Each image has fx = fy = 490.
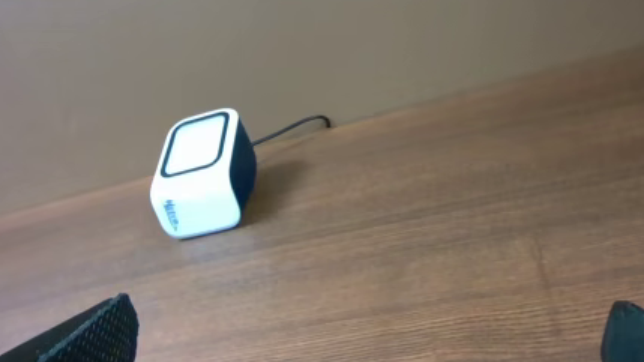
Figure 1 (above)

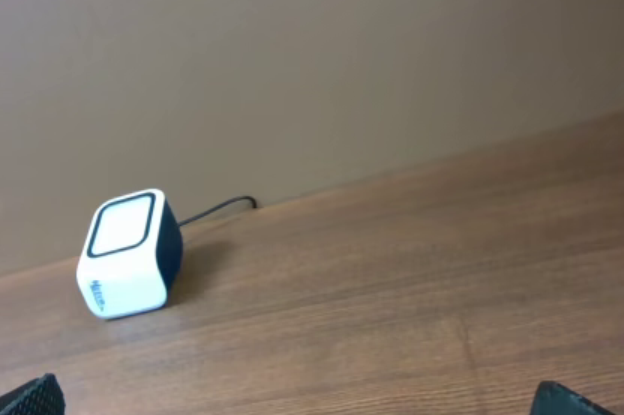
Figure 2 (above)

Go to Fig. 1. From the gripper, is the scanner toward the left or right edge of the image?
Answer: left
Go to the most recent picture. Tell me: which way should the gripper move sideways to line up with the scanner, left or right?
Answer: left
